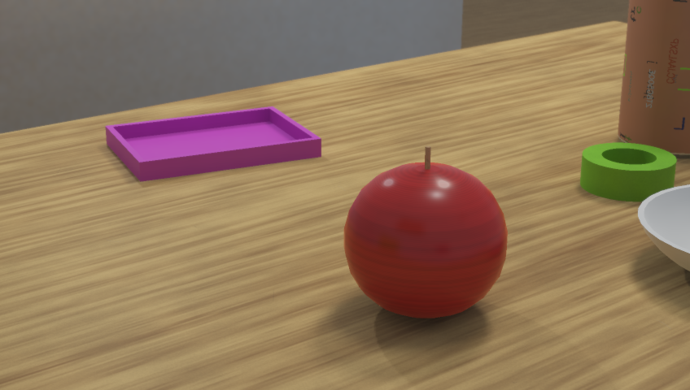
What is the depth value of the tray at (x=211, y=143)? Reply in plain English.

0.754 m, roughly.

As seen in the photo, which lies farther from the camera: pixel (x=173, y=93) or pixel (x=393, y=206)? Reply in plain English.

pixel (x=173, y=93)

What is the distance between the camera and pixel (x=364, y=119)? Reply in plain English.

It's roughly 0.822 m from the lens.

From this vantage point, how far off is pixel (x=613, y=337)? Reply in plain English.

The camera is 0.496 m from pixel (x=613, y=337).

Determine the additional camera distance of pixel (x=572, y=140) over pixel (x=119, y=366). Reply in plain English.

The gap is 0.302 m.

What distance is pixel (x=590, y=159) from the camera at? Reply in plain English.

The depth is 0.672 m.

